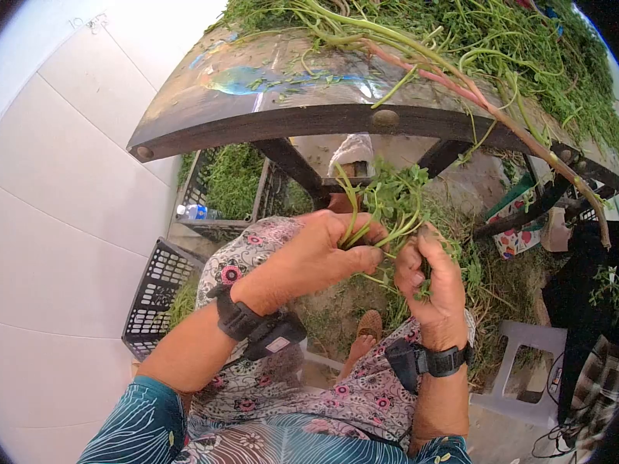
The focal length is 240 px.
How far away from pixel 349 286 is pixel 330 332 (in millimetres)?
194

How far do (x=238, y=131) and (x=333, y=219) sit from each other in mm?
161

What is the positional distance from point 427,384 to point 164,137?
1.533 ft

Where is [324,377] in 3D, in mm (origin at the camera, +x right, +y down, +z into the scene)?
(62, 553, 783)

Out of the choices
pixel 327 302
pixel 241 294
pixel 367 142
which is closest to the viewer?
pixel 241 294

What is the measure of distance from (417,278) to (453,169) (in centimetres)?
97.1

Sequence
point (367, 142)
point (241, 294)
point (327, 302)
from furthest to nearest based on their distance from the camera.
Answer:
point (327, 302) → point (367, 142) → point (241, 294)

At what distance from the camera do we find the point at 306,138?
43.95 inches

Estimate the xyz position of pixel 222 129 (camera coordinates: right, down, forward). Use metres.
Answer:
(-0.103, -0.125, 0.253)

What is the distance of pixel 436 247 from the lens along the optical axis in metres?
0.21

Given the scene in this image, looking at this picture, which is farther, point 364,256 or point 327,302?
point 327,302

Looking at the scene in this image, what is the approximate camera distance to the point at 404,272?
22.8 cm

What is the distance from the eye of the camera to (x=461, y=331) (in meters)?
0.20

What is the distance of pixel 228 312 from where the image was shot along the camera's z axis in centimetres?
19.5

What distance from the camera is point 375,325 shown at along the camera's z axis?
79.1 cm

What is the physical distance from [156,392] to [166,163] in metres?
1.22

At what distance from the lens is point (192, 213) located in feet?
2.73

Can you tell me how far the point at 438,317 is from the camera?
8.41 inches

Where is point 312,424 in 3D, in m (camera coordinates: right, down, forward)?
(0.008, 0.254, 0.237)

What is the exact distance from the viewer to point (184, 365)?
0.623 ft

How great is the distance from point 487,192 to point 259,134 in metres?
1.14
